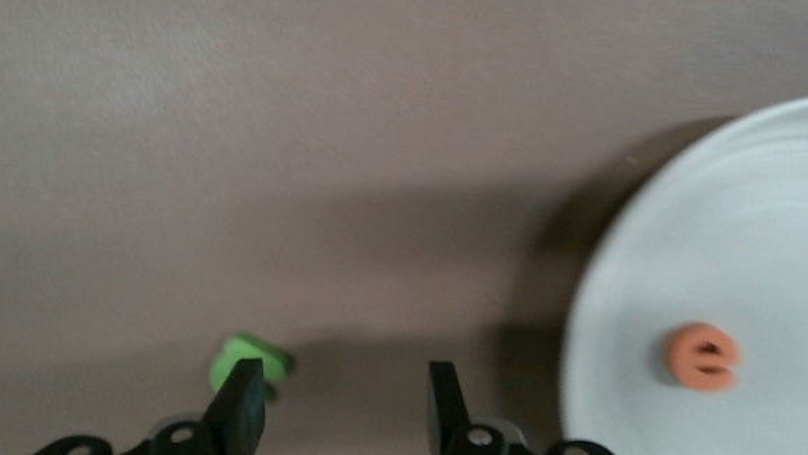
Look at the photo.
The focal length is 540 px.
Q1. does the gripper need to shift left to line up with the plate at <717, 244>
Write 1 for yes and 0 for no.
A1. 0

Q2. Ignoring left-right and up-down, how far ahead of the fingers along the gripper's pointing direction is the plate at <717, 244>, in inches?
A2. 1.7 in.

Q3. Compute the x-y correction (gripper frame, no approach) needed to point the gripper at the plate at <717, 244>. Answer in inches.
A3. Right: 5.5 in and up: 1.4 in.

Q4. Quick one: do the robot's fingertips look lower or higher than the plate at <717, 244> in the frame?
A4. Lower.

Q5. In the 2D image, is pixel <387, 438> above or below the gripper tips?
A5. Below.

